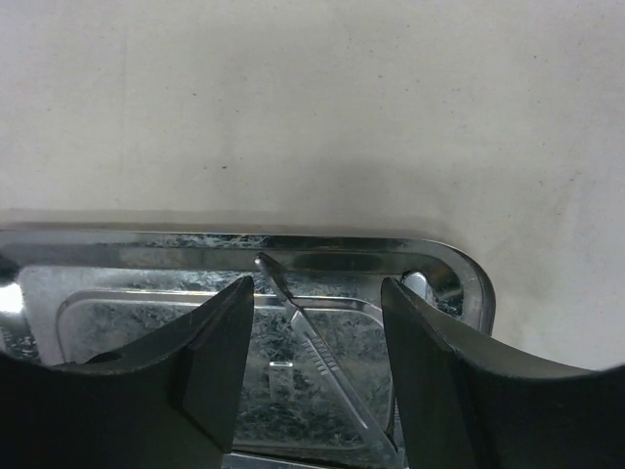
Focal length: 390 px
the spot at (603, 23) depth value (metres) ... 0.131
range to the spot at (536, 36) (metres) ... 0.133
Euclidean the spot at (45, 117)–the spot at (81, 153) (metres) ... 0.019
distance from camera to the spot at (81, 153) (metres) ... 0.157
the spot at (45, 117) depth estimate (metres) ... 0.153
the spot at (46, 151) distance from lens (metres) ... 0.158
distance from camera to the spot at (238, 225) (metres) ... 0.163
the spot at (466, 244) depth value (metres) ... 0.161
